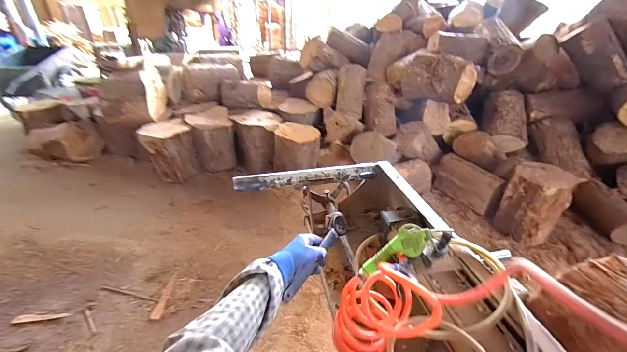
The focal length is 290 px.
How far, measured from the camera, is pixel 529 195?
1.995 metres

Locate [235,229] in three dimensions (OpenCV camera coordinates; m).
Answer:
(-0.617, 0.422, 2.261)

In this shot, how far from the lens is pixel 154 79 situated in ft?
7.999

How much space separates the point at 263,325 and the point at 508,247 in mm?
2207

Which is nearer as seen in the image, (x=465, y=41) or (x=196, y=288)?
(x=196, y=288)

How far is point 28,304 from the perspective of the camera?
1.629 meters

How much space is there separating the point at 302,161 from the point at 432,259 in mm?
2014

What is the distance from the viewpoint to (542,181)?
1.964 meters

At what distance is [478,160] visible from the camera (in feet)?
8.169

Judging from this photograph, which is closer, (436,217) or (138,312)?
(436,217)

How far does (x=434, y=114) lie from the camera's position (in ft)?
8.576

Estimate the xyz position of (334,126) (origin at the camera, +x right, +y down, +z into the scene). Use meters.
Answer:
(0.198, -0.456, 2.632)

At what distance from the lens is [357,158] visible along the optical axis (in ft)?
8.176

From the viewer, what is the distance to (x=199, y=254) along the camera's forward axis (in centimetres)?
213.9

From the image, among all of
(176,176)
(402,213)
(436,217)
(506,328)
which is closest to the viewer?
(506,328)

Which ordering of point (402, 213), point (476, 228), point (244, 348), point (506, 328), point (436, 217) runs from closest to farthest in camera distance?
point (244, 348) → point (506, 328) → point (436, 217) → point (402, 213) → point (476, 228)

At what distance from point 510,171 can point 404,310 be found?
7.521ft

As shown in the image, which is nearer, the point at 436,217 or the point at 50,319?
the point at 436,217

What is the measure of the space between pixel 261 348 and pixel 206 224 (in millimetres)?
1107

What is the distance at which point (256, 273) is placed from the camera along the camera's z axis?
497 millimetres

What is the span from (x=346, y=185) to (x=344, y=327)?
546 millimetres

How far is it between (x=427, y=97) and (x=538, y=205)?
120.1cm

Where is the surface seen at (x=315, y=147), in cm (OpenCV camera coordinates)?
(1.5, -25.4, 252.9)
